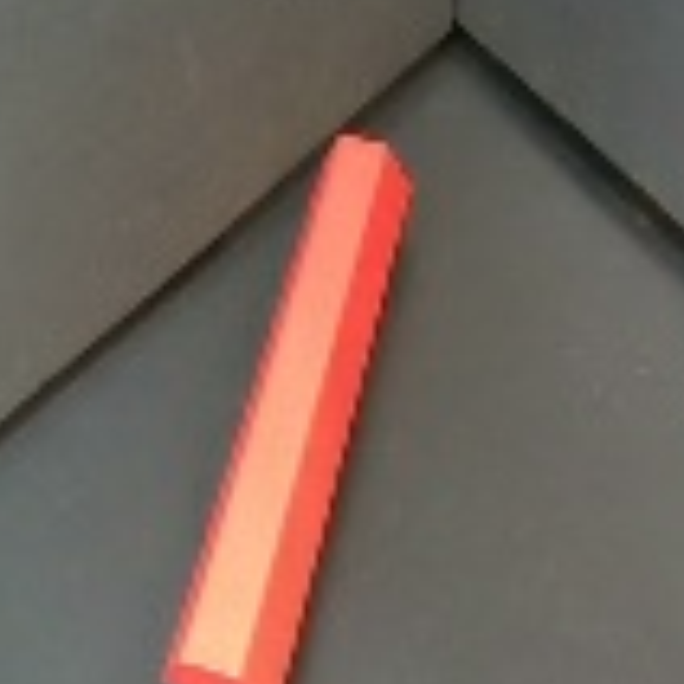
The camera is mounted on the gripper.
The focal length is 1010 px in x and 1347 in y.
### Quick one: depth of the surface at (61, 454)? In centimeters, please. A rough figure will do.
Approximately 34 cm.

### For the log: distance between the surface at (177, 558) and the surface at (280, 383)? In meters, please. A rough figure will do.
Approximately 0.05 m.

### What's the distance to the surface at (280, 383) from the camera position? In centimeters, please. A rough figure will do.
Approximately 31 cm.

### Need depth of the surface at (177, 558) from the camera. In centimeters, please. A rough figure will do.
Approximately 32 cm.

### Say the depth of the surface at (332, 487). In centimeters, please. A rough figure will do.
Approximately 31 cm.

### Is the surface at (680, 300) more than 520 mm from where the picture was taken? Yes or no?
No.

